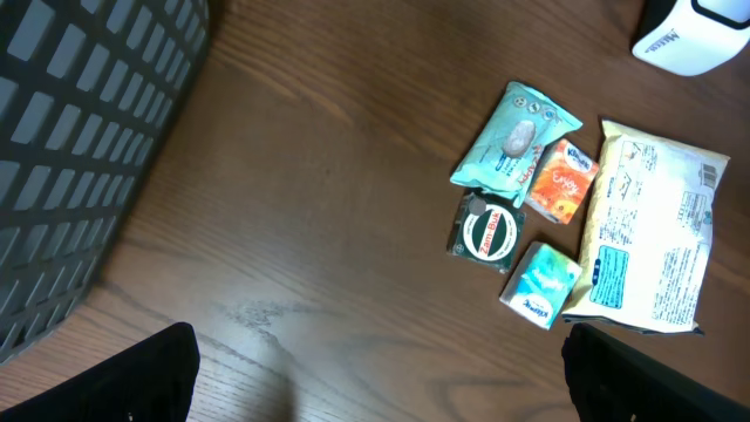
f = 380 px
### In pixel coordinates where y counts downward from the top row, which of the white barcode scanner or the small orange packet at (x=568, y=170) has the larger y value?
The small orange packet.

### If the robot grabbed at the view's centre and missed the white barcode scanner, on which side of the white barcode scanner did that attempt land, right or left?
Left.

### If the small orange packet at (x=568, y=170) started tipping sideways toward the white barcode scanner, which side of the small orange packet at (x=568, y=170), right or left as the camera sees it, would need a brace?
Right.

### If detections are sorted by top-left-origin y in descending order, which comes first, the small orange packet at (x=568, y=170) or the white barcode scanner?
The small orange packet.

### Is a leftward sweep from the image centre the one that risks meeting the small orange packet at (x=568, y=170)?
No.

